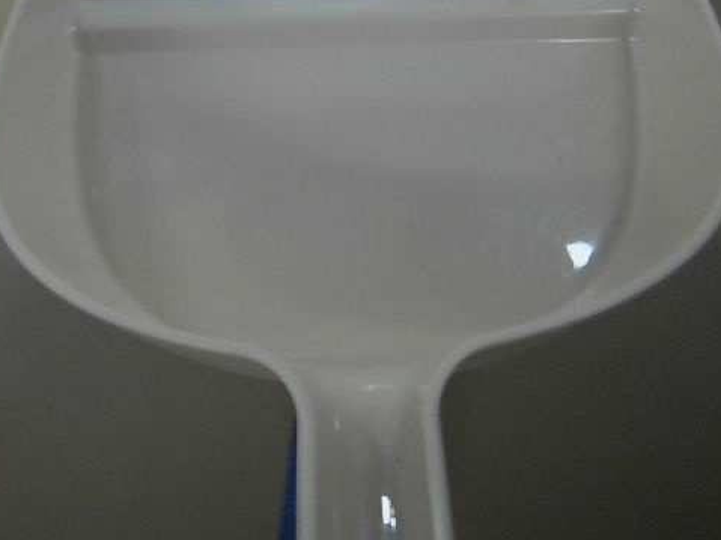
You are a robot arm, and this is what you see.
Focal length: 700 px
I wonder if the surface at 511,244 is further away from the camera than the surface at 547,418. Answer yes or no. no
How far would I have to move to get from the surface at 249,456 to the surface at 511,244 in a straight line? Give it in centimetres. 13.3 centimetres
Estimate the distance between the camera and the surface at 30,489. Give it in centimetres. 27.3 centimetres
